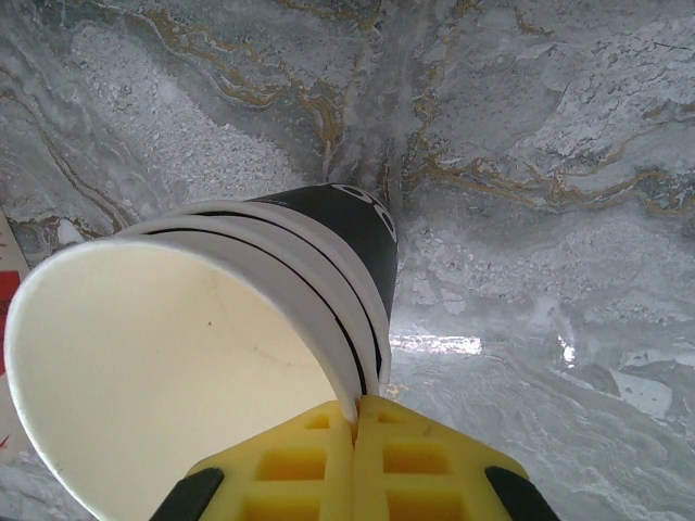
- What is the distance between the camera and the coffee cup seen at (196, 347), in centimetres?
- Close to 14.7 cm.
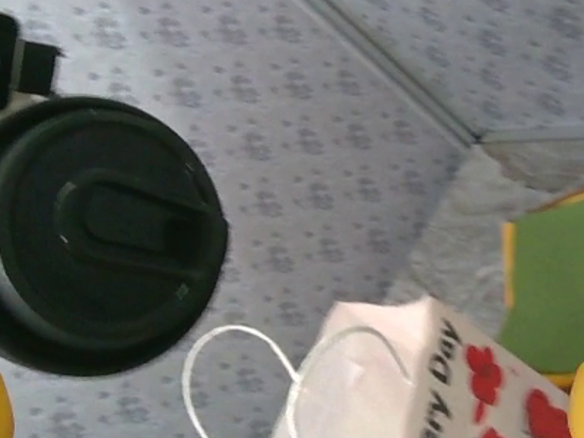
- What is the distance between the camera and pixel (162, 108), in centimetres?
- Close to 78.8 cm.
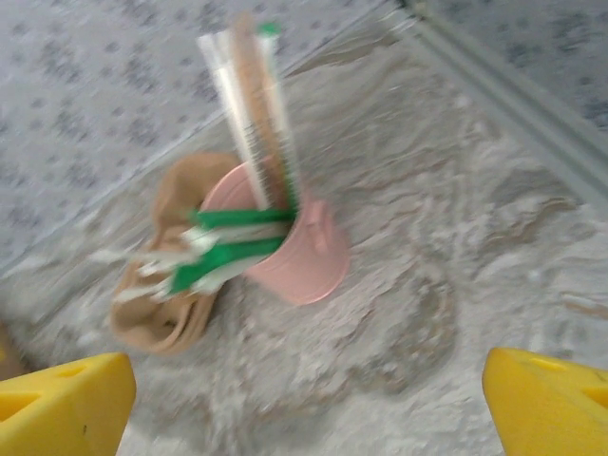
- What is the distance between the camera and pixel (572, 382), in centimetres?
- Close to 7.1 cm.
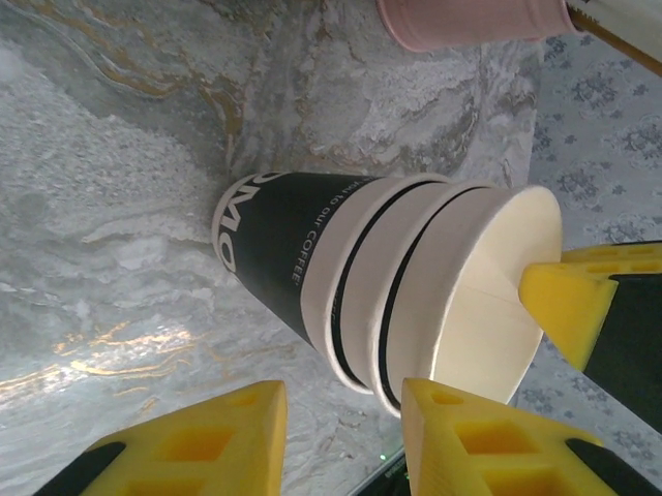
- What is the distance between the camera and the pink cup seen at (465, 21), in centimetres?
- Close to 24.1 cm.
